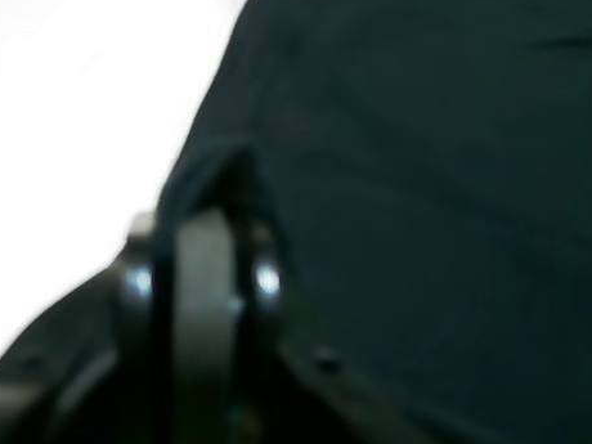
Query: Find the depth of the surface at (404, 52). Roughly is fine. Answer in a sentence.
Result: I'd estimate 13 in.
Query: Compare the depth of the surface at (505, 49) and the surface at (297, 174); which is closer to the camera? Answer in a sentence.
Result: The surface at (297, 174) is nearer.
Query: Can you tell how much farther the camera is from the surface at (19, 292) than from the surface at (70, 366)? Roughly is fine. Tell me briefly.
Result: Looks like 5 in.
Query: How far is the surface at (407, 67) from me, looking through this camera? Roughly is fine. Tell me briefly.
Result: About 13 in.
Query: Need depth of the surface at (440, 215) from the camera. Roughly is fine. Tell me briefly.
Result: Somewhere near 11 in.
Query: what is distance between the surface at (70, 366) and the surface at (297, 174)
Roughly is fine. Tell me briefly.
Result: Approximately 7 in.
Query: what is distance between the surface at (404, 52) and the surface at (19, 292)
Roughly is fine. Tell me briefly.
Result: roughly 8 in
